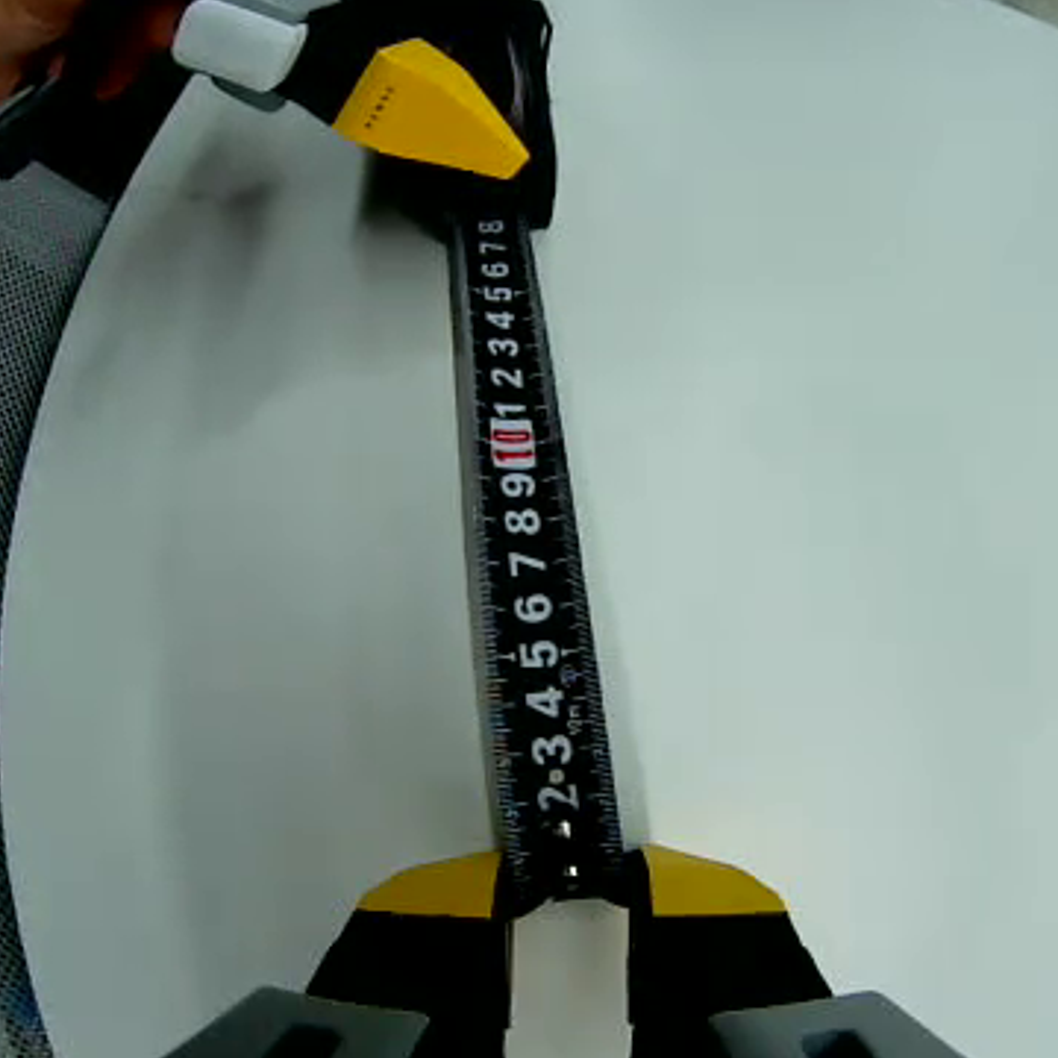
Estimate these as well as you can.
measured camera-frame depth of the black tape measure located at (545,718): 11.5 cm
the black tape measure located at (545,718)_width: 2.1 cm
